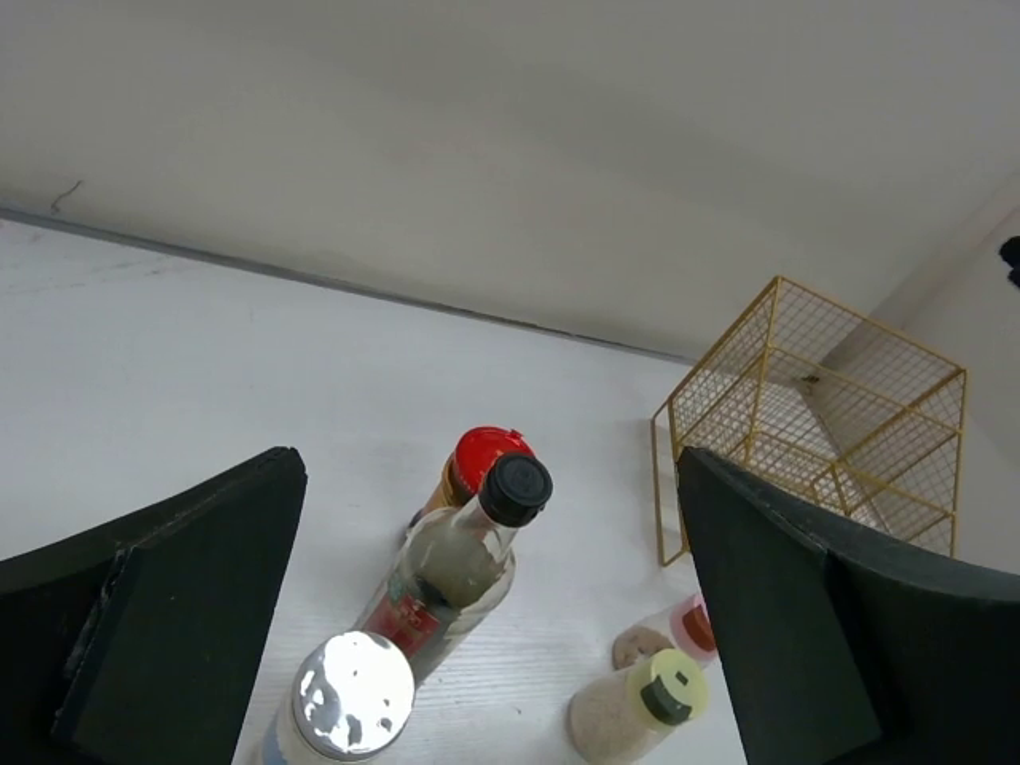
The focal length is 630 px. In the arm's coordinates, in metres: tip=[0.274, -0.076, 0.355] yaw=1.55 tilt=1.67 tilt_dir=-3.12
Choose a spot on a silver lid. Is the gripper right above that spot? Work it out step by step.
Silver lid: at (356, 684)
Where the gripper would land: (322, 722)
Gap right in the image: about 0.013 m
Gap up in the image: about 0.019 m
Image right, in the arm's axes = (cos(yaw), sin(yaw)) = (cos(1.55), sin(1.55)) = (0.021, 1.000)
Image up, in the arm's axes = (-sin(yaw), cos(yaw)) = (-1.000, 0.021)
Move = gap right * image right + gap up * image up = 0.013 * (0.021, 1.000) + 0.019 * (-1.000, 0.021) = (-0.019, 0.013) m
New position = tip + move = (0.274, -0.076) + (-0.019, 0.013) = (0.255, -0.063) m
Length of the move = sqrt((-0.019)^2 + 0.013^2) = 0.023 m
Lined up (within 0.02 m)? 0.023 >= 0.02, so no
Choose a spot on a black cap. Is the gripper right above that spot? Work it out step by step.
Black cap: at (515, 493)
Where the gripper would land: (322, 722)
Gap right in the image: about 0.054 m
Gap up in the image: about 0.078 m
Image right, in the arm's axes = (cos(yaw), sin(yaw)) = (cos(1.55), sin(1.55)) = (0.021, 1.000)
Image up, in the arm's axes = (-sin(yaw), cos(yaw)) = (-1.000, 0.021)
Move = gap right * image right + gap up * image up = 0.054 * (0.021, 1.000) + 0.078 * (-1.000, 0.021) = (-0.077, 0.056) m
New position = tip + move = (0.274, -0.076) + (-0.077, 0.056) = (0.197, -0.020) m
Length of the move = sqrt((-0.077)^2 + 0.056^2) = 0.095 m
Lined up (within 0.02 m)? 0.095 >= 0.02, so no
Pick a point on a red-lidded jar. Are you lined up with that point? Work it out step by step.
Red-lidded jar: at (483, 445)
Where the gripper would land: (322, 722)
Gap right in the image: about 0.077 m
Gap up in the image: about 0.200 m
Image right, in the arm's axes = (cos(yaw), sin(yaw)) = (cos(1.55), sin(1.55)) = (0.021, 1.000)
Image up, in the arm's axes = (-sin(yaw), cos(yaw)) = (-1.000, 0.021)
Move = gap right * image right + gap up * image up = 0.077 * (0.021, 1.000) + 0.200 * (-1.000, 0.021) = (-0.198, 0.081) m
New position = tip + move = (0.274, -0.076) + (-0.198, 0.081) = (0.076, 0.005) m
Length of the move = sqrt((-0.198)^2 + 0.081^2) = 0.214 m
Lined up (within 0.02 m)? 0.214 >= 0.02, so no
